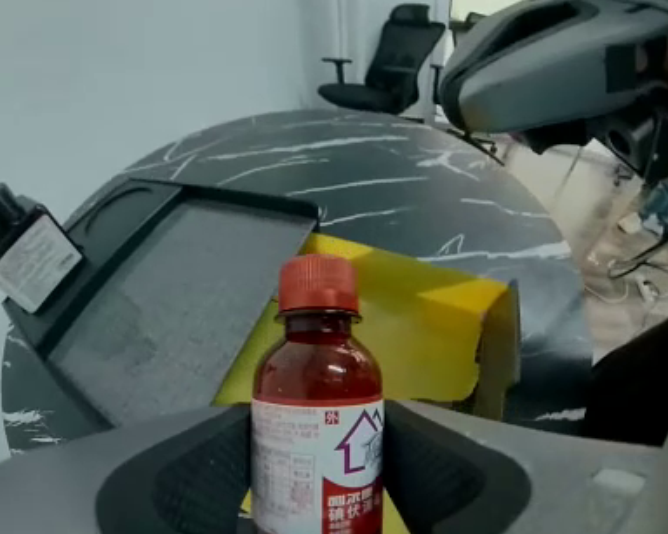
(1) Point to the office chair.
Solution: (390, 60)
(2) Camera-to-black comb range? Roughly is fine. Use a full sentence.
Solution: I can't see the black comb here.
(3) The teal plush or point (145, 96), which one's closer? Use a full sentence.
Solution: I can't spot any teal plush.
